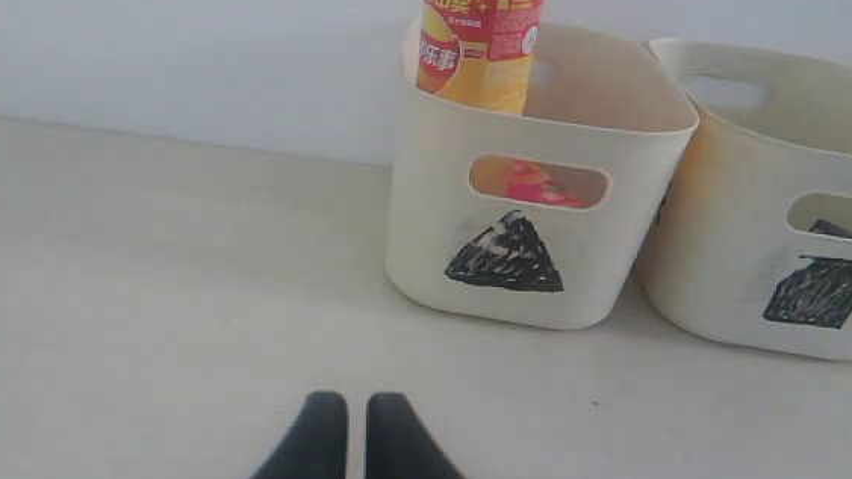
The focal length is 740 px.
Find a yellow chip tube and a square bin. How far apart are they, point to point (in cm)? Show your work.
Yellow chip tube: pixel (478, 35), depth ≈ 39.7 cm
Square bin: pixel (718, 231), depth ≈ 46.1 cm
Offset in the image plane ≈ 18.6 cm
Depth offset = 46.1 - 39.7 = 6.4 cm
Total distance = √(offset in the image plane² + depth offset²) = √(18.6² + 6.4²) = 19.7 cm
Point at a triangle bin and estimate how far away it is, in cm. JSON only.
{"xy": [424, 201], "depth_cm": 44.7}
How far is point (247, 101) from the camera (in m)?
0.659
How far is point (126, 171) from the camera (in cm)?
61.2
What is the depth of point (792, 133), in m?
0.619
